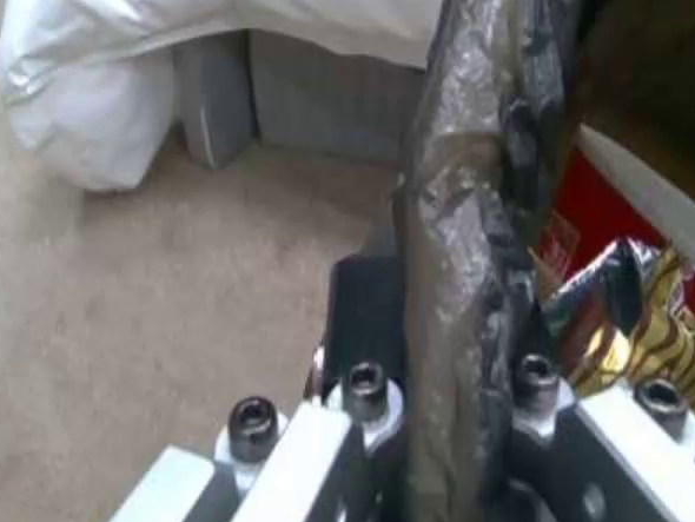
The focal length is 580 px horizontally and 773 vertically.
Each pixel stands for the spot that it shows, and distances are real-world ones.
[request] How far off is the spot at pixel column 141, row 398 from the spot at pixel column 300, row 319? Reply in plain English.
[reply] Straight-line distance, the spot at pixel column 300, row 319 to the spot at pixel column 141, row 398: 19.6 centimetres.
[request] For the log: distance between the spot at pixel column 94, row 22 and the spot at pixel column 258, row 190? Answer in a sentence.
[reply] Taking depth into account, the spot at pixel column 94, row 22 and the spot at pixel column 258, row 190 are 27.9 centimetres apart.
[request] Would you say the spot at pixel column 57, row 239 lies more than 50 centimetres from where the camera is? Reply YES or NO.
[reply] YES
